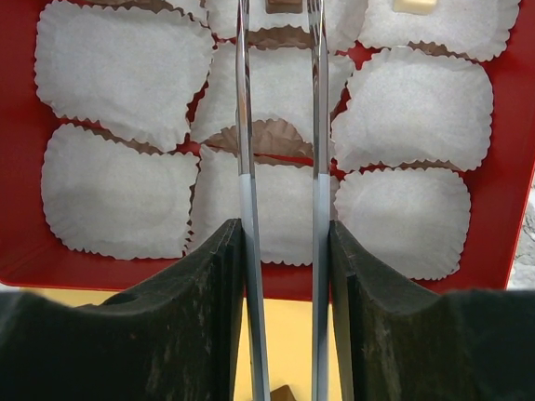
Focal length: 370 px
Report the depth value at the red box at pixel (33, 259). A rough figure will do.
19 cm
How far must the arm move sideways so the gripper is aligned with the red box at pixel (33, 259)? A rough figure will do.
13 cm left
